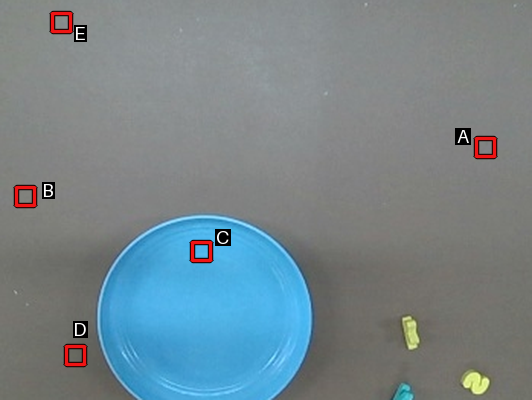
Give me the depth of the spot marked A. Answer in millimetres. Roughly 571 mm.
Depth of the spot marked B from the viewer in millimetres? The depth is 540 mm.
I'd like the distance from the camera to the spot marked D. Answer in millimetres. About 557 mm from the camera.
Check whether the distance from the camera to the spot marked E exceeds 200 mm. yes
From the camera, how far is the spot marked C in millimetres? It's roughly 552 mm from the lens.
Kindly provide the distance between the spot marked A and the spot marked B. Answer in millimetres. It comes to 433 mm.
